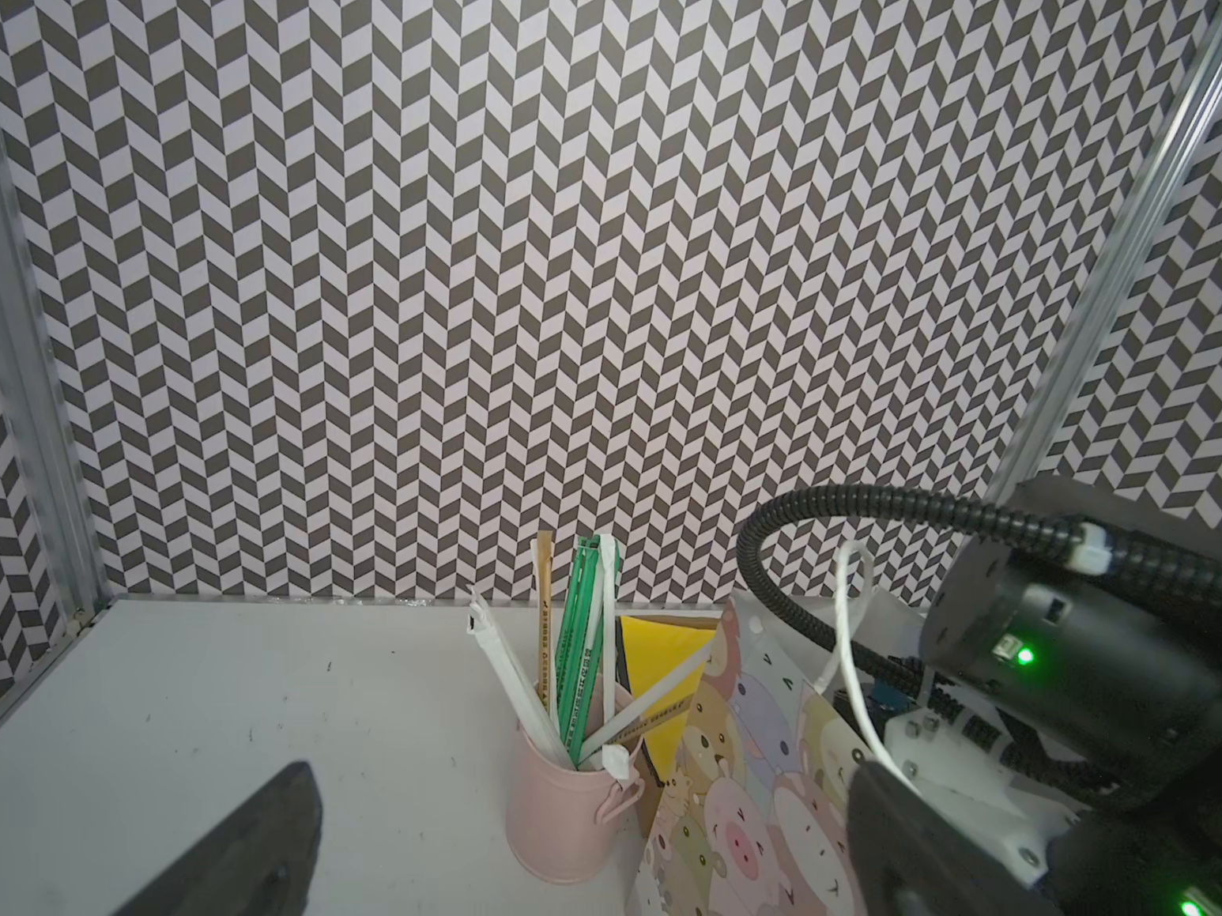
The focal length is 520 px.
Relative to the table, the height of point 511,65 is 54.4 cm.
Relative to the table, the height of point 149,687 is 0.0 cm.
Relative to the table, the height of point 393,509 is 10.5 cm.
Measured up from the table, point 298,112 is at 47.6 cm.
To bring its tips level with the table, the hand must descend 33.6 cm.
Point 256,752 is 0.0 cm above the table.
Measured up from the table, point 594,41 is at 57.3 cm.
